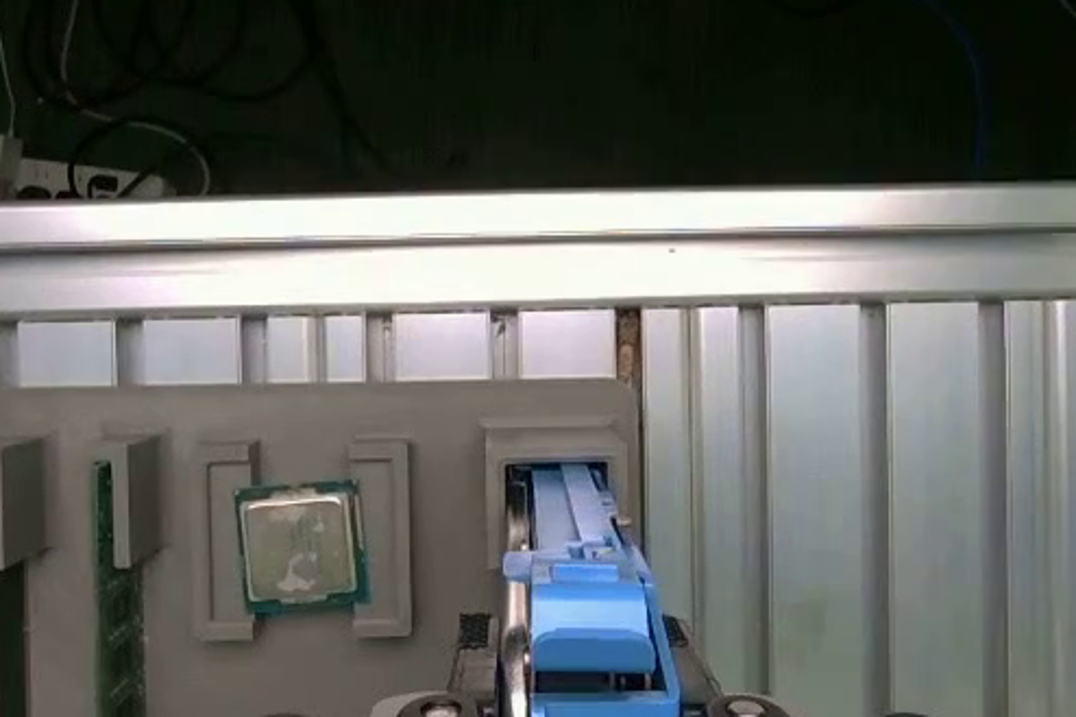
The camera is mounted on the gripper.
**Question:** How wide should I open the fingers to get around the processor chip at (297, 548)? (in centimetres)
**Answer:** Roughly 3.6cm

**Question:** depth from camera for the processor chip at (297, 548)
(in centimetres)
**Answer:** Roughly 25.6cm

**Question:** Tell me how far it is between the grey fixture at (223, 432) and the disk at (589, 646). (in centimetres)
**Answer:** Roughly 17.6cm

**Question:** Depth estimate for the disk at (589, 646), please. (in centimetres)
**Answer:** Roughly 12.2cm

